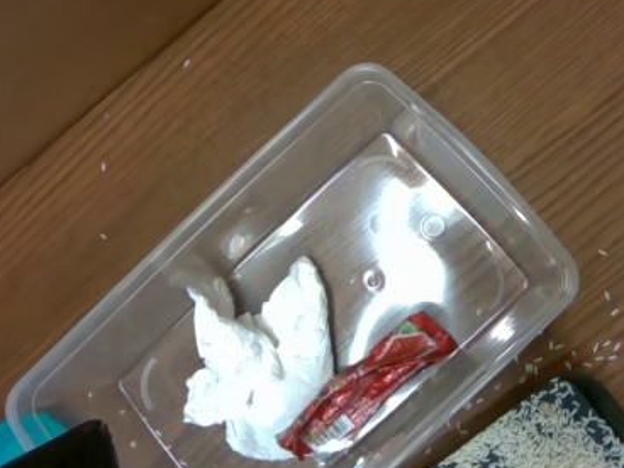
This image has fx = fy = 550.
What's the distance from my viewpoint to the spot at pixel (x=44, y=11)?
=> 0.379 meters.
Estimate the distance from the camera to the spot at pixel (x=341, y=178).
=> 0.424 meters.
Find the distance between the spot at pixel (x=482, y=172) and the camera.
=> 0.298 meters.
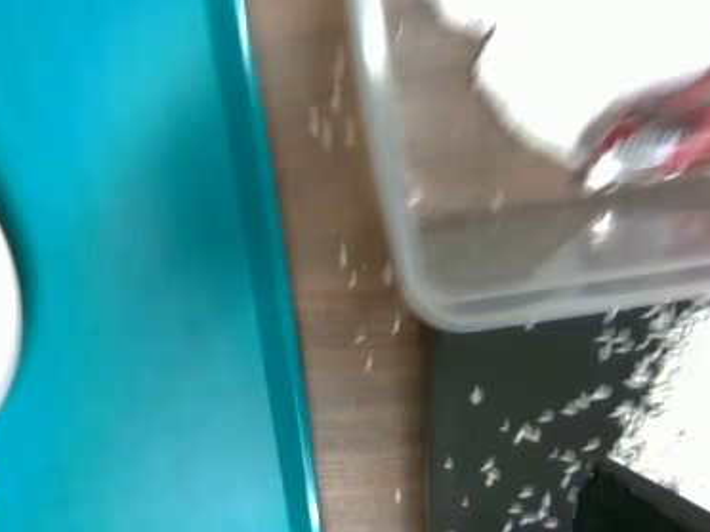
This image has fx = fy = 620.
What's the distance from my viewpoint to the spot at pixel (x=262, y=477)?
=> 0.306 meters.
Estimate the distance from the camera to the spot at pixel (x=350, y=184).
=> 0.279 meters.
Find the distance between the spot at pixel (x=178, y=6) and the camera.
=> 0.250 meters.
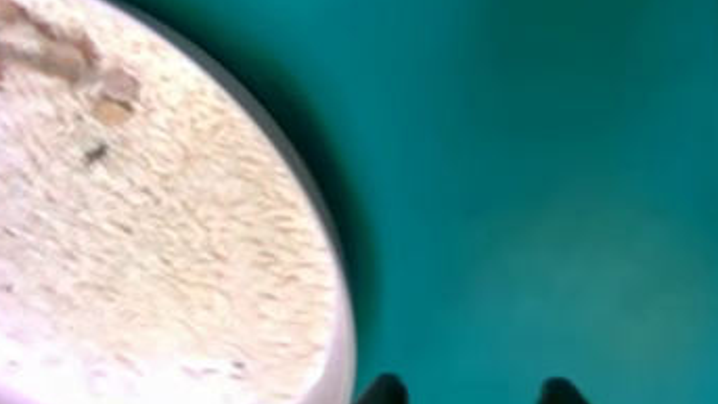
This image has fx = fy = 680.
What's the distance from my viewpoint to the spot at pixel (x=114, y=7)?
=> 0.177 meters.
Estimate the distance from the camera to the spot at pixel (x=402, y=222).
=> 0.193 meters.
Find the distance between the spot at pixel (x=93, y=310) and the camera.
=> 0.233 meters.
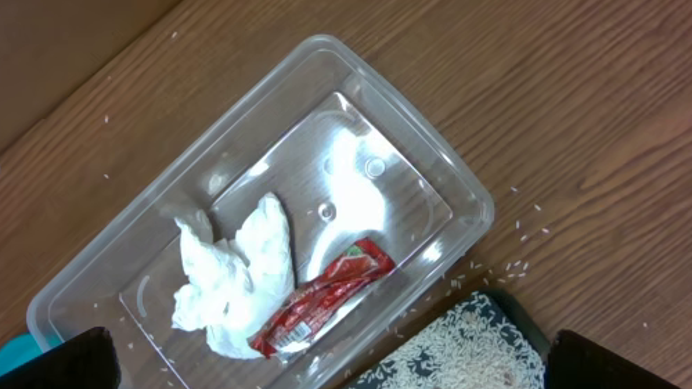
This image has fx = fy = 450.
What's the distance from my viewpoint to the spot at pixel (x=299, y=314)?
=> 0.370 meters.
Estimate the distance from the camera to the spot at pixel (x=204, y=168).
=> 0.350 meters.
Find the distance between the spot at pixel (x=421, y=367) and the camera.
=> 0.389 meters.
